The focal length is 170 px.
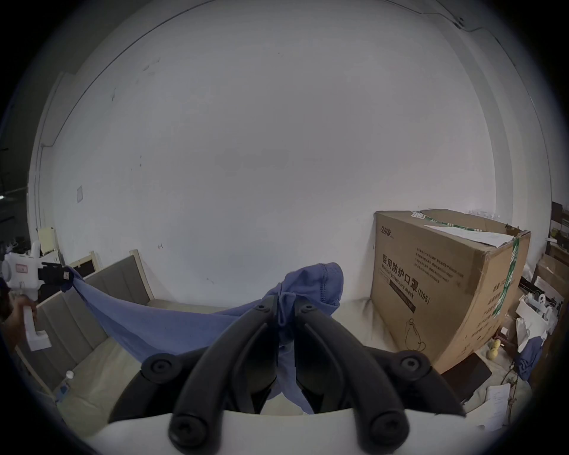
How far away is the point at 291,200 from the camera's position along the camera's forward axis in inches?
30.73

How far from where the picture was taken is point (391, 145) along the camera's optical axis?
0.679 metres

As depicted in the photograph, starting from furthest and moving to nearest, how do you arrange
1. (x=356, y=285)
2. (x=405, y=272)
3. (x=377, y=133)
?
(x=356, y=285), (x=377, y=133), (x=405, y=272)

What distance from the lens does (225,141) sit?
0.737 metres

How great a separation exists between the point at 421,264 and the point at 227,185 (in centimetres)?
87.2

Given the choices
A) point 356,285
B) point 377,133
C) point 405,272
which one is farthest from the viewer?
point 356,285

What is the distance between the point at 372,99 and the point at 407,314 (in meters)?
1.008

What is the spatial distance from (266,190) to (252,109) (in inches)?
16.85

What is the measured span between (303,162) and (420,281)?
676mm

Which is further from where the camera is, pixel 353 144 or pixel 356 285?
pixel 356 285

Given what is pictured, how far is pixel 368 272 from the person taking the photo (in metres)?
0.834

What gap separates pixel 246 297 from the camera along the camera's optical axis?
0.902 meters

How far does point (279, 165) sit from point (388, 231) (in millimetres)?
580

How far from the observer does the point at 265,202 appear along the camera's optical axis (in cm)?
78.9

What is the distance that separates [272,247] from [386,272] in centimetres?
56.7

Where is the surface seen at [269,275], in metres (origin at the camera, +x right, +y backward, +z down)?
(-0.075, -0.863, 0.250)

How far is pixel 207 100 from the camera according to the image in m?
0.690

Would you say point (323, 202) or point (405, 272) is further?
point (323, 202)

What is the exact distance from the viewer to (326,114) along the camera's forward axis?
0.678 metres

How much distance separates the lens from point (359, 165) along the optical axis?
2.367 feet

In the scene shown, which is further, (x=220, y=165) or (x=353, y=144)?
(x=220, y=165)

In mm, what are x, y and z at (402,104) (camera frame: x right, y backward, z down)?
(659, -612, -689)

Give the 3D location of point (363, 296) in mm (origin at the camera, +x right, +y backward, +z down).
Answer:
(464, -866, 401)
